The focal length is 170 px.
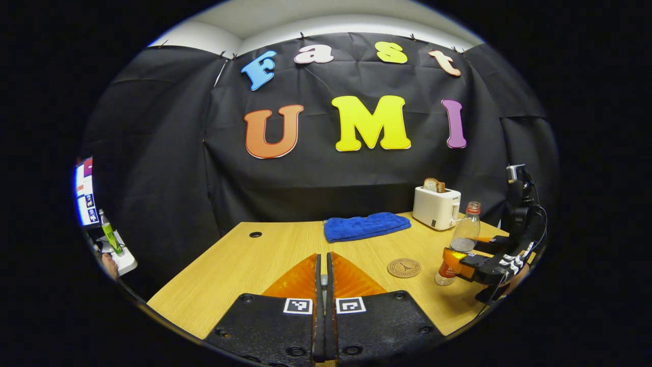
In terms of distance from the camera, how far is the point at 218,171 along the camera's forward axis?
28.97 inches

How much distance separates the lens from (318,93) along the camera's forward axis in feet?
2.188

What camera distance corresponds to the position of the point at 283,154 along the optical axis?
27.33 inches

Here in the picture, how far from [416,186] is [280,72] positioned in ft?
3.289

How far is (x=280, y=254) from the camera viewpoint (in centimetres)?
44.9

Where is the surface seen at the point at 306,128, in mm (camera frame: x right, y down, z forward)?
(-79, -294, 684)

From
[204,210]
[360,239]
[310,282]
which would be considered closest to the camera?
[310,282]

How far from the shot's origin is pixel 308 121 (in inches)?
26.80

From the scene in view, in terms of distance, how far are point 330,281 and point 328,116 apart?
72.0 cm

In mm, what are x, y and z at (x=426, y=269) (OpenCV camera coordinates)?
(259, 238, 299)

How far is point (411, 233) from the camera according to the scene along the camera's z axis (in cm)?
52.1

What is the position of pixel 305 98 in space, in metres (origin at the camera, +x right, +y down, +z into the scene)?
(-0.090, -0.485, 0.681)

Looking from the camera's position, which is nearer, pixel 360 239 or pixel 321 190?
pixel 360 239

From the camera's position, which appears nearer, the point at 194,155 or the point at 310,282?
the point at 310,282

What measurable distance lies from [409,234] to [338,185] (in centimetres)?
36.3

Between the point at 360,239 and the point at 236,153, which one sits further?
the point at 236,153

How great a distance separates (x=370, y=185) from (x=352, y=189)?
8.0 cm

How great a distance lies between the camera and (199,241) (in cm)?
61.1

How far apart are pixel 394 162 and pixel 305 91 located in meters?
0.580

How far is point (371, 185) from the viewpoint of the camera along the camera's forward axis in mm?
678

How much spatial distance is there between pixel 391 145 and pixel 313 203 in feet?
1.488

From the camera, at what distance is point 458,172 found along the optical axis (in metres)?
0.626

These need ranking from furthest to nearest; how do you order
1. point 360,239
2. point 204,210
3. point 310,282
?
1. point 204,210
2. point 360,239
3. point 310,282
